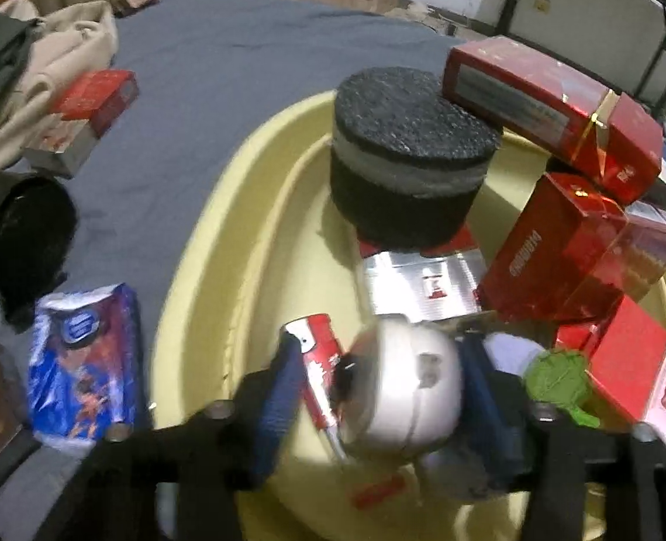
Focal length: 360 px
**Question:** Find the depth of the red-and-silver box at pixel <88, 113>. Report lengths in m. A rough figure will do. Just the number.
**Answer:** 0.18

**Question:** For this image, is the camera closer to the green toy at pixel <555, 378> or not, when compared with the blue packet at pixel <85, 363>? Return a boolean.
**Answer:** true

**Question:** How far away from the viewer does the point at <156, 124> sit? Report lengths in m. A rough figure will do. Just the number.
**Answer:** 0.20

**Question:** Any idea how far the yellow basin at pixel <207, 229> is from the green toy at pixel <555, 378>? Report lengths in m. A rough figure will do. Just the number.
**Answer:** 0.14

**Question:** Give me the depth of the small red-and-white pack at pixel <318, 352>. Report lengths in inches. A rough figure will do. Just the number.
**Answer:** 5

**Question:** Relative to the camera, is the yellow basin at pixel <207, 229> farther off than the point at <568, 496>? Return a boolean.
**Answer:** true

